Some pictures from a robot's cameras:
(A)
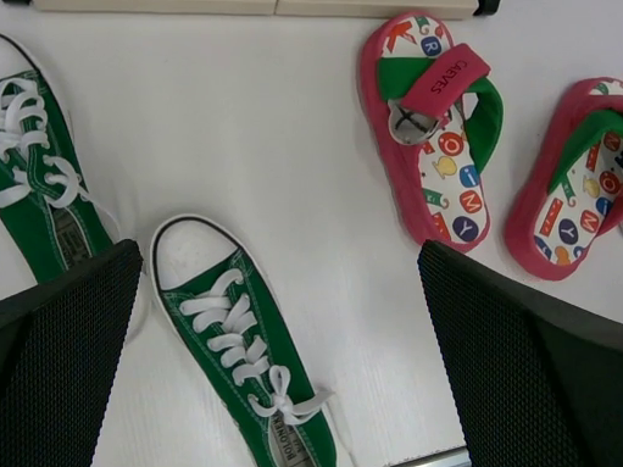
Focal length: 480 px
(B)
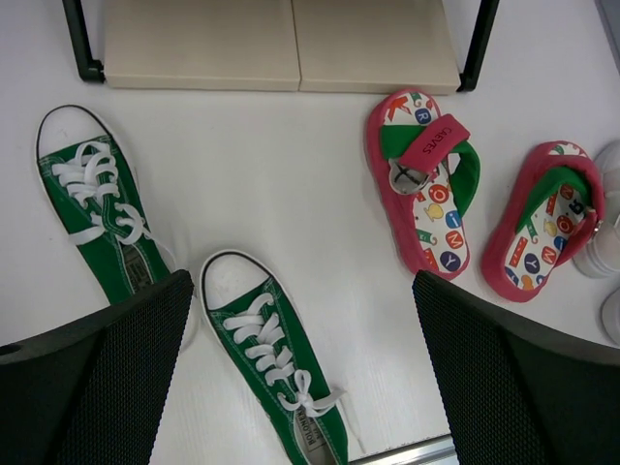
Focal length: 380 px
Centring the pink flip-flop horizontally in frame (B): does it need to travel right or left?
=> Left.
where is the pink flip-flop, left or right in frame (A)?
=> Right.
